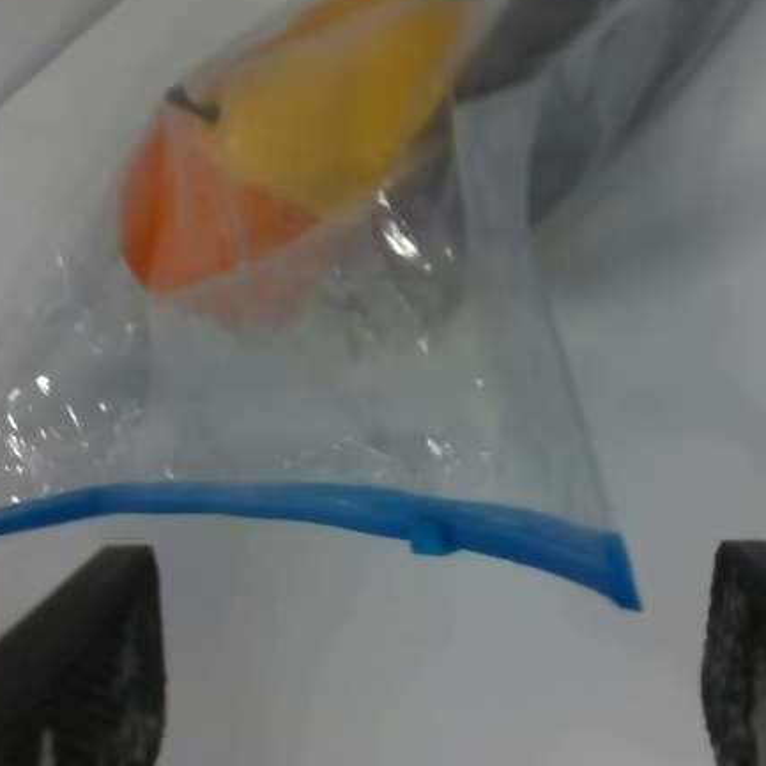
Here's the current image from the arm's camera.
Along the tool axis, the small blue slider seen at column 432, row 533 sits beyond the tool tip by 7 cm.
